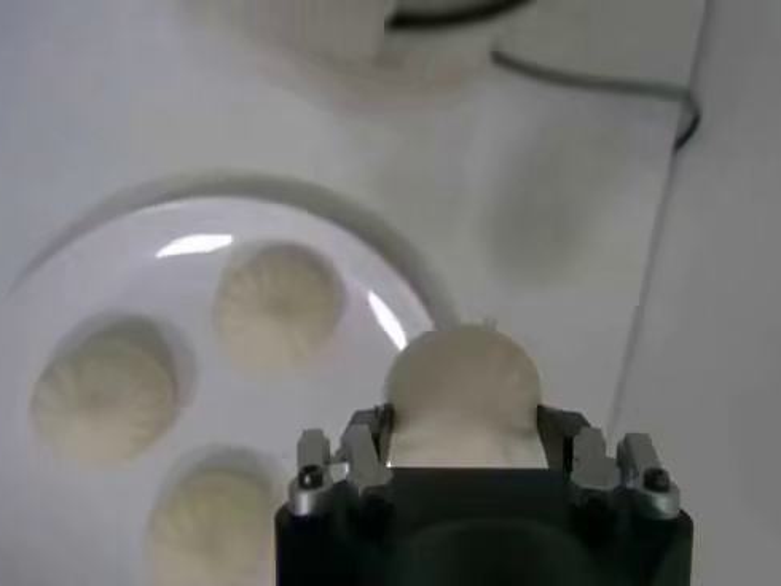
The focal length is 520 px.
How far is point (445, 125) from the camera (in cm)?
44.0
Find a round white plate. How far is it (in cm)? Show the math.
Position in the image: (54, 513)
Endpoints: (81, 236), (220, 462)
Span in the image = √((220 - 81)² + (462 - 236)²) = 265 px
Physical span ≈ 19.1 cm
Distance from the camera = focal length × physical span / span in the image = 520 × 19.1 / 265 = 37.5 cm
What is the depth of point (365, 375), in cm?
41.7
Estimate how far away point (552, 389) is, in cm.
46.5
